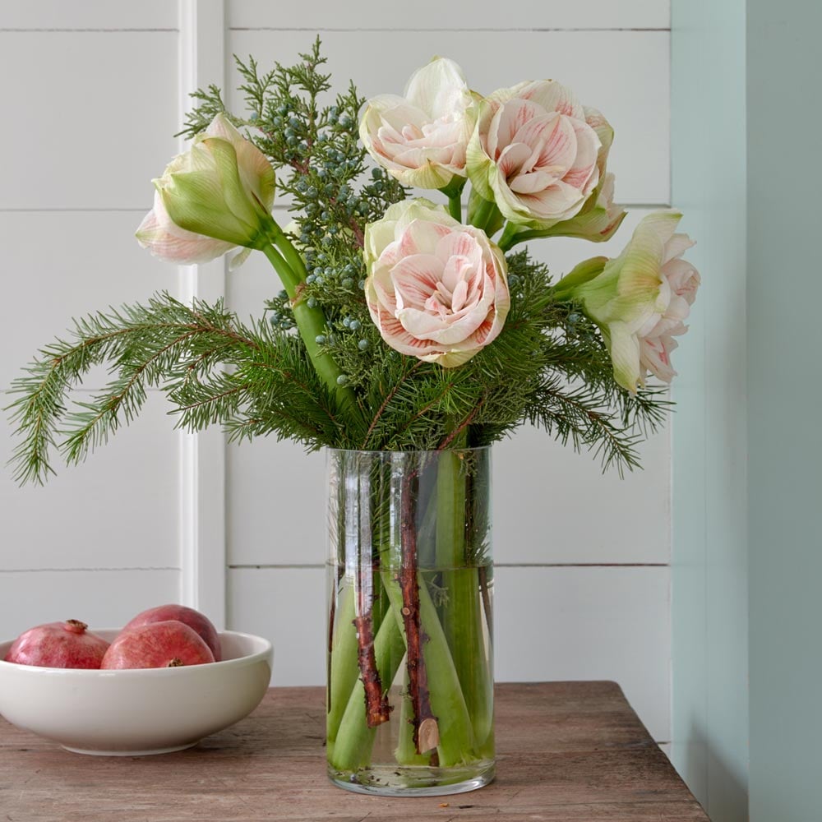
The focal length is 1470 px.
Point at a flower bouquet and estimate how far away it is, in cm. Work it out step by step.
Pixel: (390, 357)
Edges: (385, 99), (396, 789)
Size in the image = √((396 - 385)² + (789 - 99)²) = 690 px
Physical size ≈ 57.3 cm
Depth = focal length · physical size / size in the image = 1470 · 57.3 / 690 = 122.1 cm
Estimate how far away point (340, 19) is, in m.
1.648
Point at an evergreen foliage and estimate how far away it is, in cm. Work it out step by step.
Pixel: (281, 367)
Edges: (54, 342), (661, 391)
Size in the image = √((661 - 54)² + (391 - 342)²) = 609 px
Physical size ≈ 51.2 cm
Depth = focal length · physical size / size in the image = 1470 · 51.2 / 609 = 123.6 cm
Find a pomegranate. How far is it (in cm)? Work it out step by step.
Pixel: (157, 647)
Edges: (106, 651), (207, 645)
Size in the image = √((207 - 106)² + (651 - 645)²) = 101 px
Physical size ≈ 9.0 cm
Depth = focal length · physical size / size in the image = 1470 · 9.0 / 101 = 131.0 cm
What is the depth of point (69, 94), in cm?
166.1
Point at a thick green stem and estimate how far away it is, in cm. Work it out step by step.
Pixel: (461, 594)
Edges: (444, 454), (481, 742)
Size in the image = √((481 - 444)² + (742 - 454)²) = 290 px
Physical size ≈ 24.4 cm
Depth = focal length · physical size / size in the image = 1470 · 24.4 / 290 = 123.7 cm
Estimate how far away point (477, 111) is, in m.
1.130
